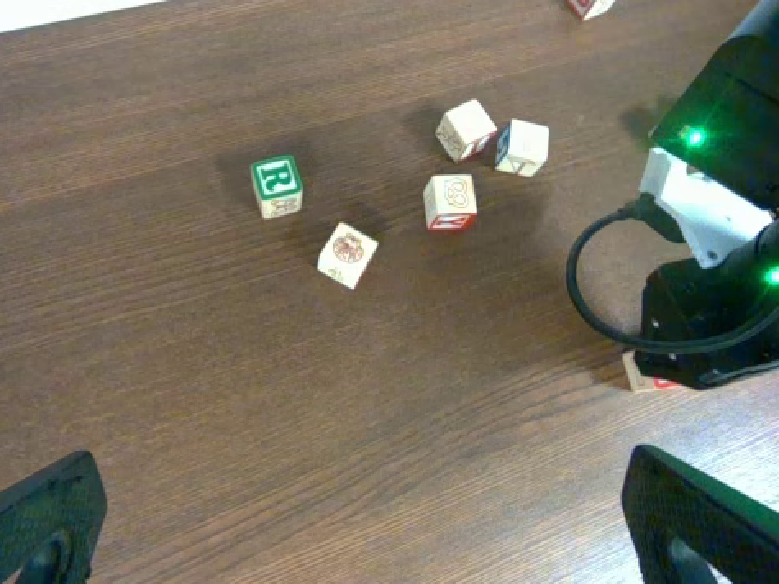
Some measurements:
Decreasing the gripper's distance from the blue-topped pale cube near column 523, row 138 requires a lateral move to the right.
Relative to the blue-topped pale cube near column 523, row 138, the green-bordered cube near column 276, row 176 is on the left in the image.
